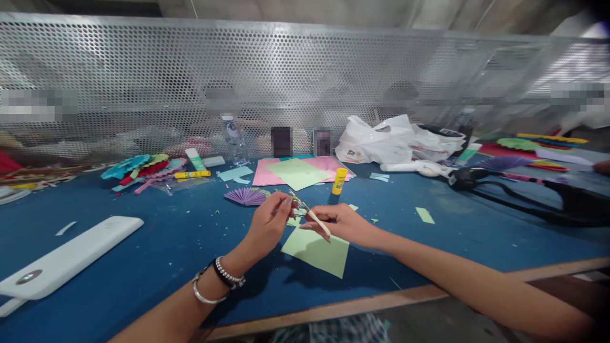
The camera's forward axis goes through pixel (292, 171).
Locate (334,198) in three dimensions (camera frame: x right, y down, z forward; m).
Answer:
(0.113, 0.095, 0.401)

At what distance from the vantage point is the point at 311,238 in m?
0.288

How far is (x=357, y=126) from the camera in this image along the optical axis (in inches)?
19.02

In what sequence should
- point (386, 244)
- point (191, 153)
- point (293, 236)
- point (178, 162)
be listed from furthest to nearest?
point (178, 162)
point (191, 153)
point (293, 236)
point (386, 244)

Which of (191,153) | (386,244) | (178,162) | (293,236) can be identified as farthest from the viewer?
(178,162)

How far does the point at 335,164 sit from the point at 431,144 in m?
0.345

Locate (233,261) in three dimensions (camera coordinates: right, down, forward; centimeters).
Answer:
(-7.4, 14.9, 18.6)

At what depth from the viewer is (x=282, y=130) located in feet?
1.978

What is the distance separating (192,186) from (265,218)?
356 millimetres

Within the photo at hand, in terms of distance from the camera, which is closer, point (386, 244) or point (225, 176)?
point (386, 244)

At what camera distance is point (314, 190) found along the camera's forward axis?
430mm

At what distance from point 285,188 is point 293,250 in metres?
0.209

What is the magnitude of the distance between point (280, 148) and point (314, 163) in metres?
0.177

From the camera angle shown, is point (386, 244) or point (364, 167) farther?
point (364, 167)

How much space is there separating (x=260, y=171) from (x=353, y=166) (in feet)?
1.151

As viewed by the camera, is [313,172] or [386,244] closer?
[386,244]

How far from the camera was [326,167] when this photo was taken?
1.792 ft

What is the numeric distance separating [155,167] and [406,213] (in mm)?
754

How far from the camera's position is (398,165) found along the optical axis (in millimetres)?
513

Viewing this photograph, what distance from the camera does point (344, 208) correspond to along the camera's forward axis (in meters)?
0.227

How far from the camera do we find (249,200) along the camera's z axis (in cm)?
37.3

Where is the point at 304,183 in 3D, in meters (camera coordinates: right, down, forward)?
(0.036, 0.051, 0.455)

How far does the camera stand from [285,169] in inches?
21.17
